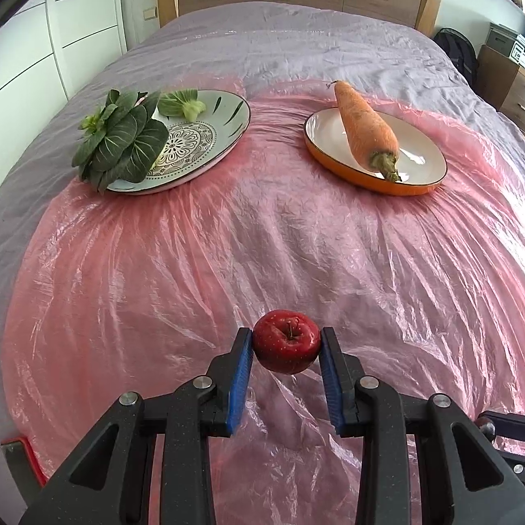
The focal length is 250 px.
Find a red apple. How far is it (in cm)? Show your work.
Pixel: (285, 336)
Endpoints: (252, 342), (319, 342)
Size in pixels = 319 - 252 = 67 px
Real size: about 2.9 cm
Depth = focal length * real size / size in pixels = 250 * 2.9 / 67 = 10.8 cm
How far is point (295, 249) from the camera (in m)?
0.174
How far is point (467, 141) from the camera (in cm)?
24.5
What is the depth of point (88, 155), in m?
0.160
